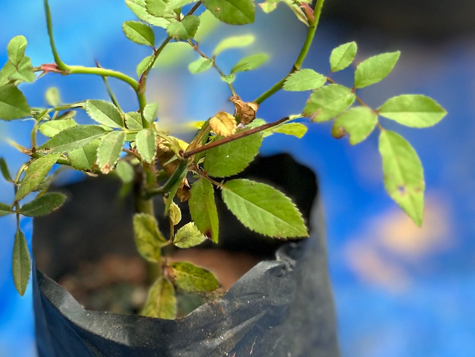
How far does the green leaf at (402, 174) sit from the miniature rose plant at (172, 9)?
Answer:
~10cm.
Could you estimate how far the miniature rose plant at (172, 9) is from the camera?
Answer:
~45cm.
